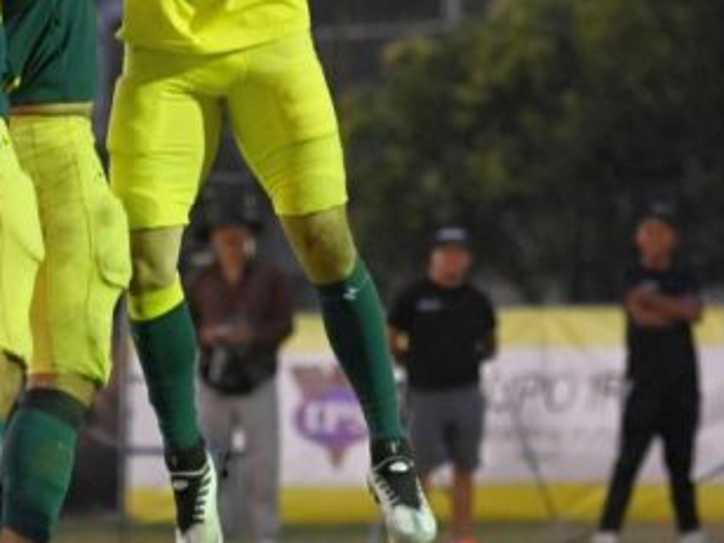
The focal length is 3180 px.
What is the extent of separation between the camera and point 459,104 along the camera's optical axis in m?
53.9

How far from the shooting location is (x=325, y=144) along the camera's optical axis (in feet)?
33.6

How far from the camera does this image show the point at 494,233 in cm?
5212

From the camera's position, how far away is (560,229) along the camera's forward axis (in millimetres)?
51540

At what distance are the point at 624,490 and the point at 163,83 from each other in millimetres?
12586

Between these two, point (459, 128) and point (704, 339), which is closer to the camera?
point (704, 339)

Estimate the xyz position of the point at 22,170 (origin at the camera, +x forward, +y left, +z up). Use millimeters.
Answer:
(9296, 997, 297)

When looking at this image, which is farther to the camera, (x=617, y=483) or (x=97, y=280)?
(x=617, y=483)

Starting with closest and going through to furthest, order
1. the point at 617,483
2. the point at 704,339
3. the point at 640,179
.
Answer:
the point at 617,483
the point at 704,339
the point at 640,179

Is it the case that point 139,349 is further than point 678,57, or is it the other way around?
point 678,57

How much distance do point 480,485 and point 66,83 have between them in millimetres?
17777

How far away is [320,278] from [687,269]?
1289cm

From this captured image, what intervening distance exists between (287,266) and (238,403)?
2521 cm

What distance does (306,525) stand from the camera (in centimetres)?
2770

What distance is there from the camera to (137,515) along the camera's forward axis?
28036mm

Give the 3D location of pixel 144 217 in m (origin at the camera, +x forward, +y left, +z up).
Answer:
(10.19, 0.70, 0.17)

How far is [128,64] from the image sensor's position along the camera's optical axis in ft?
33.5

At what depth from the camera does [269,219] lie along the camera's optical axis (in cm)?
3624

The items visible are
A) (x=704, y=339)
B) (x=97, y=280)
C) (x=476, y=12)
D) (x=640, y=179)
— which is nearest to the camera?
(x=97, y=280)

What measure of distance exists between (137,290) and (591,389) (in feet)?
56.0

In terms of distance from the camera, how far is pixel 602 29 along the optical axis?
51.3 meters

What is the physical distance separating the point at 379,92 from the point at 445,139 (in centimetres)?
288

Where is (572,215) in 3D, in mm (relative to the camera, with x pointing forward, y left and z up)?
(50916, -3356, 903)
